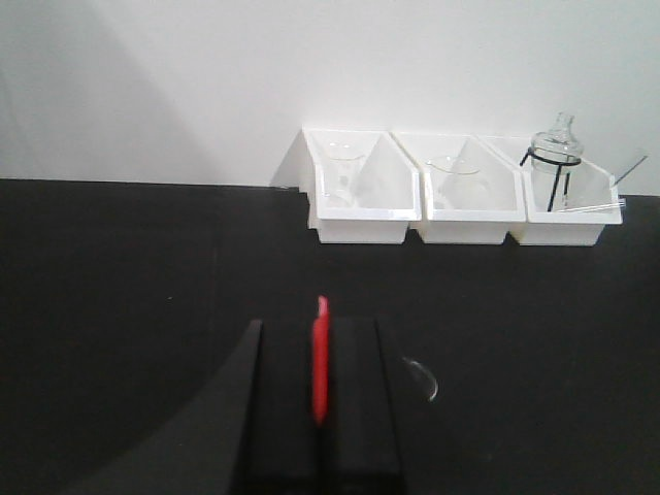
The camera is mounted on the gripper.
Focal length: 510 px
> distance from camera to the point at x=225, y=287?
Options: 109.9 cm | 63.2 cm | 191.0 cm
63.2 cm
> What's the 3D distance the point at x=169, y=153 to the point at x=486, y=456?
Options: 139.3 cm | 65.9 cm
65.9 cm
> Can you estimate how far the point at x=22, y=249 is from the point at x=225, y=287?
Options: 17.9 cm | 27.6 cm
27.6 cm
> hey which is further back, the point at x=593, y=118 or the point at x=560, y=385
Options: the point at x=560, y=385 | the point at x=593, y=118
the point at x=593, y=118
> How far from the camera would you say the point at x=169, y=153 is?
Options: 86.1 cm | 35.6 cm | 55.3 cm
86.1 cm
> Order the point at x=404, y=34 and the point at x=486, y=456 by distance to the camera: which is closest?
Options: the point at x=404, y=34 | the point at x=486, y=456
the point at x=486, y=456
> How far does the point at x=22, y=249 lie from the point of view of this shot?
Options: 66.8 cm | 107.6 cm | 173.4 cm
66.8 cm
